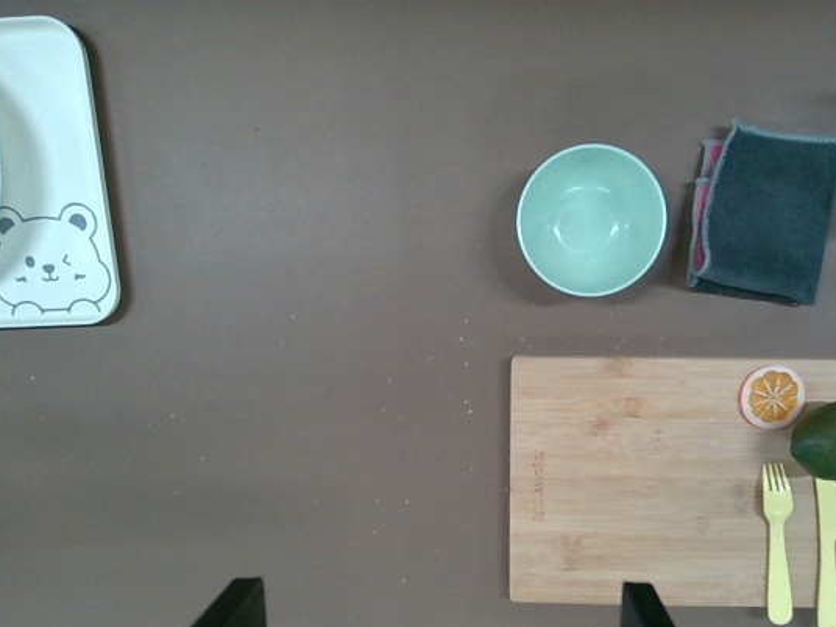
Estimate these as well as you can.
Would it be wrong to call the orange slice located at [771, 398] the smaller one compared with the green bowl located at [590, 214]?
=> no
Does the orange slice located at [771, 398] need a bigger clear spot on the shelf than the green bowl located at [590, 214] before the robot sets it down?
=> no
